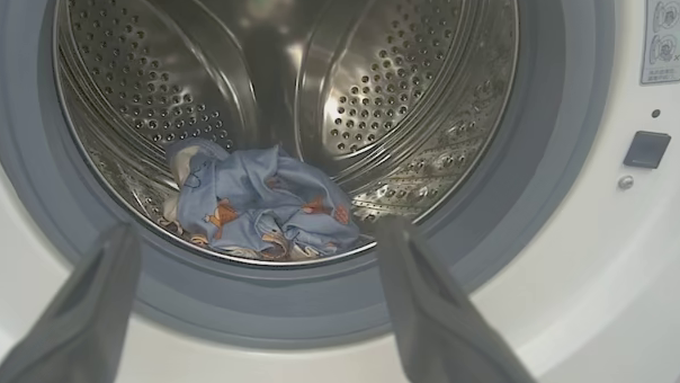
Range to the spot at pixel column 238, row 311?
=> The spot at pixel column 238, row 311 sits about 34.6 centimeters away.
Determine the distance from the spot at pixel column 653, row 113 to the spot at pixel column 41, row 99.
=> About 33.1 centimeters apart.
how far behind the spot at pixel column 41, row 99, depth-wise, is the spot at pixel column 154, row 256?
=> About 9.3 centimeters further away.
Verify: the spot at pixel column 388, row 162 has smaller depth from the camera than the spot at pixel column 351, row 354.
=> nope
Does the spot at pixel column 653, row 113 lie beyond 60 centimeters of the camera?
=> nope
